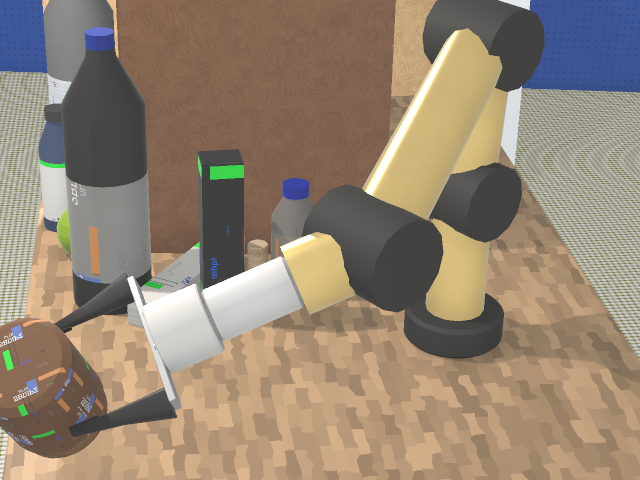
[INFO] the spot at pixel column 191, row 308 distance to camera: 1.1 m
[INFO] the jar seen at column 46, row 388 vs the bottle seen at column 105, row 172 nearer: the jar
[INFO] the box seen at column 220, row 215 depth from viewpoint: 1.4 m
[INFO] the spot at pixel column 523, row 0 distance from lens: 3.7 m
[INFO] range the jar seen at column 46, row 388 to the box seen at column 220, row 215: 0.4 m
[INFO] camera proximity the spot at pixel column 613, row 151 vs the spot at pixel column 496, row 142: the spot at pixel column 496, row 142
[INFO] more remote of the spot at pixel column 141, row 326 and the spot at pixel column 51, row 327: the spot at pixel column 141, row 326
